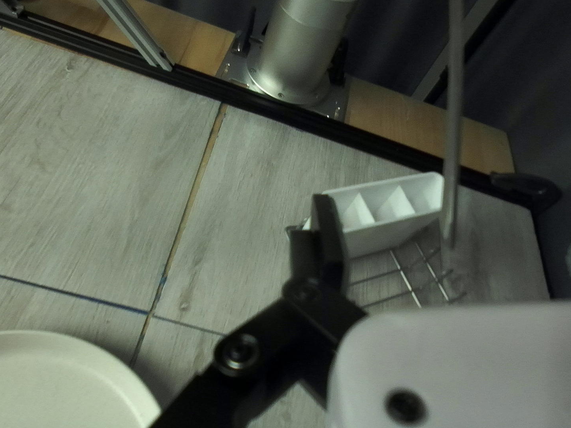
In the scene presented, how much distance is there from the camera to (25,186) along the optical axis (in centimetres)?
41.9

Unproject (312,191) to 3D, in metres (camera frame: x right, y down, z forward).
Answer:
(0.033, -0.028, 0.527)

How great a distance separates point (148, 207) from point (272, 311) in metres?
0.367

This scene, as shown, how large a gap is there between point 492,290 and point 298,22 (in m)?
0.399

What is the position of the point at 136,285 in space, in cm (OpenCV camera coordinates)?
(-14.1, 6.8, 40.0)

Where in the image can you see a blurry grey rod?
(454, 119)

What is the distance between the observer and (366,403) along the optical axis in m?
0.069

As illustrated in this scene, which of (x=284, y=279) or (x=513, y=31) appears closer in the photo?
(x=284, y=279)

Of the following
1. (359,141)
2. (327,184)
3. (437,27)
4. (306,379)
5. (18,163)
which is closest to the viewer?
(306,379)

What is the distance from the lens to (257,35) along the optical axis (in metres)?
0.626

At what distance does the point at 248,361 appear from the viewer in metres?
0.095

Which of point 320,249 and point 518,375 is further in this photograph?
point 320,249

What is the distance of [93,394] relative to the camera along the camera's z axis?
33.9 cm

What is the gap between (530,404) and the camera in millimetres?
67

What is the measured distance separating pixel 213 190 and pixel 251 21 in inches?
11.56

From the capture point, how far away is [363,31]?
2.805 feet

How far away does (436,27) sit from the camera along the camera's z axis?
0.802 meters

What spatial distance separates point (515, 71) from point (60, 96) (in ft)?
2.269
